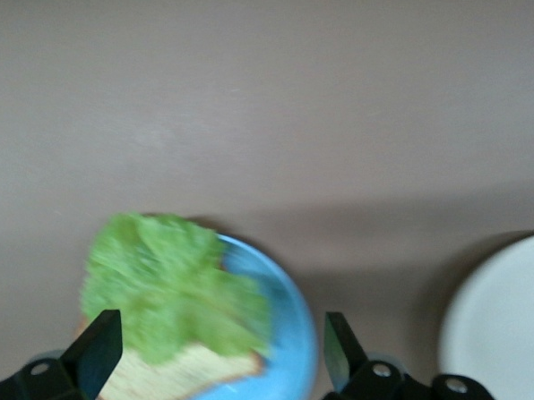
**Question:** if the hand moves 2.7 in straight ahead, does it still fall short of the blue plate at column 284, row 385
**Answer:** Yep.

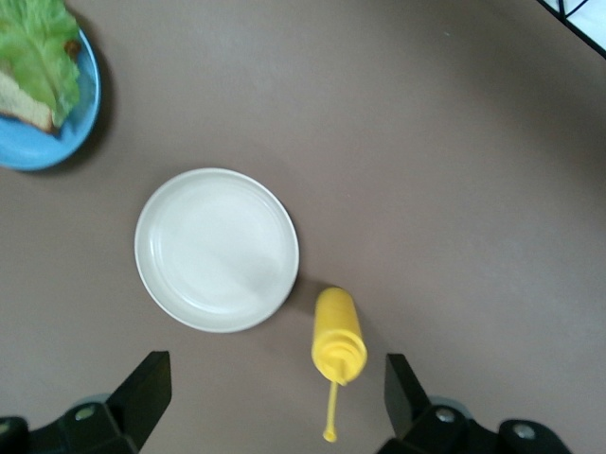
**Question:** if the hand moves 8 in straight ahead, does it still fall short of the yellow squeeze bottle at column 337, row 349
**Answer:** Nope.

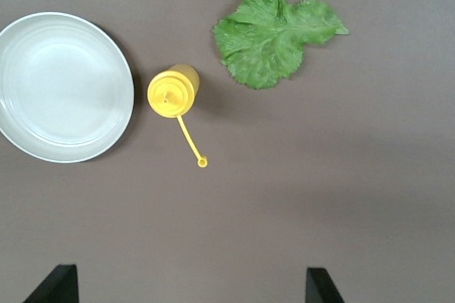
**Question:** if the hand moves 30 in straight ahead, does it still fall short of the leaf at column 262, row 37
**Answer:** Nope.

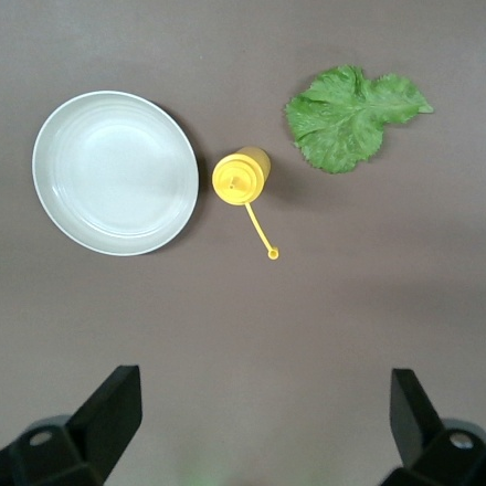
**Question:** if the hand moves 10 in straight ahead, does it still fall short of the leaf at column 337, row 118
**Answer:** Yep.

